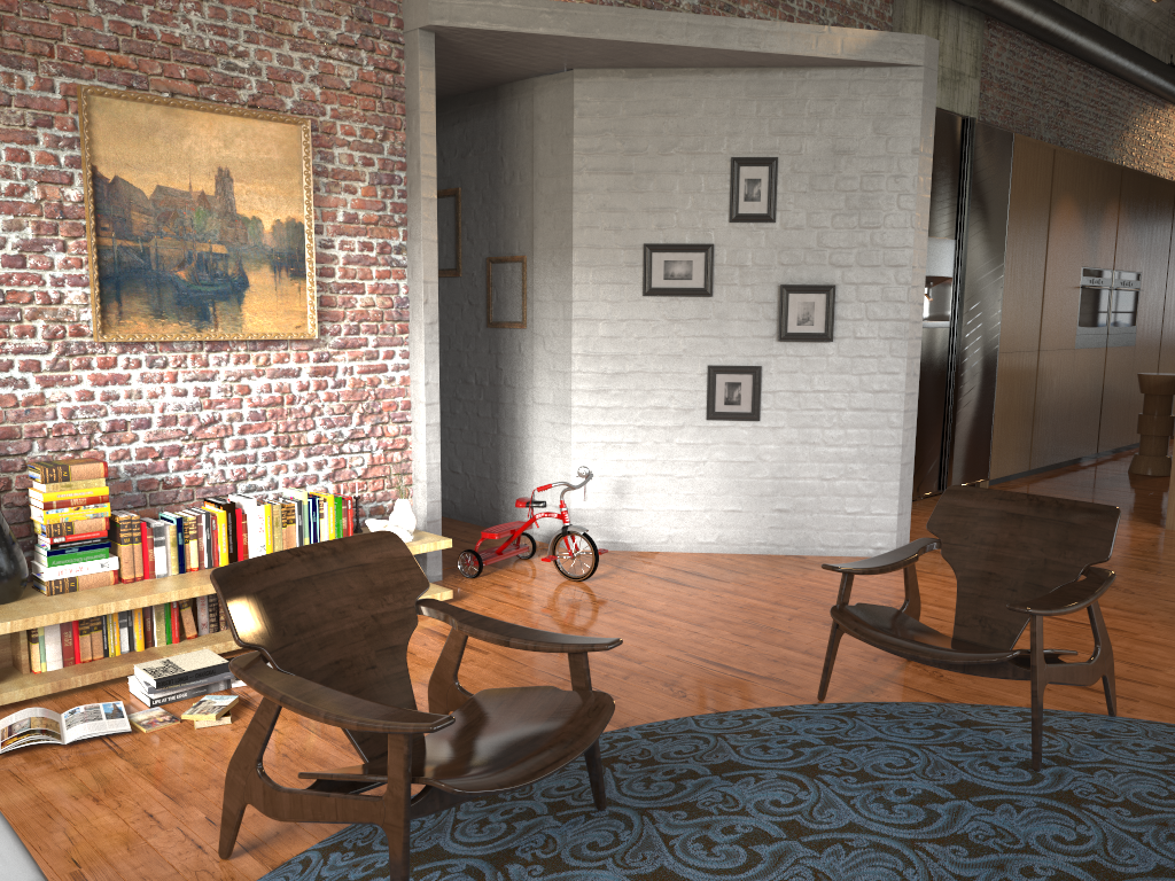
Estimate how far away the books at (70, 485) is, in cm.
422.3
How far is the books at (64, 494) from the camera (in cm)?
421.5
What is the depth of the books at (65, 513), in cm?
423.5
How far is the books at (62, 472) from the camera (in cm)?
421.7
